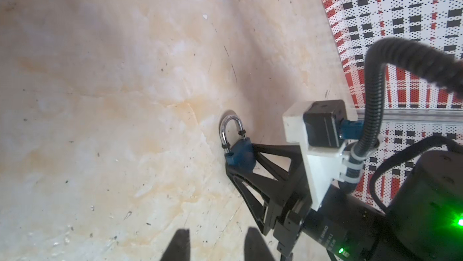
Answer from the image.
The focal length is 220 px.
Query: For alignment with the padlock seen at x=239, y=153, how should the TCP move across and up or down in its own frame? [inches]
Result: right: 1.2 inches, down: 3.1 inches
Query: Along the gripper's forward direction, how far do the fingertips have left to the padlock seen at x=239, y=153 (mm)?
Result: 169 millimeters
